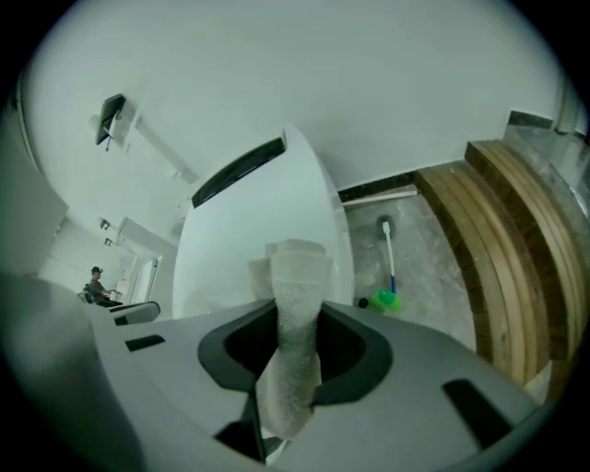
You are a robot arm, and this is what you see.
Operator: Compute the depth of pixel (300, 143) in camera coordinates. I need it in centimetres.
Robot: approx. 22.7 cm
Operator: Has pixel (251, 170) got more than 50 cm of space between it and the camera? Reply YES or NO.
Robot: NO
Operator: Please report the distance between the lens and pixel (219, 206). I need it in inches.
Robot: approx. 10.3 in
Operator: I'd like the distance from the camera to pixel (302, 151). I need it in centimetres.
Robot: approx. 21.7 cm
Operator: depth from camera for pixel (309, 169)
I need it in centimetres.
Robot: approx. 19.7 cm
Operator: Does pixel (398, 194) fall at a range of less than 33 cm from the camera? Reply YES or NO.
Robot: NO
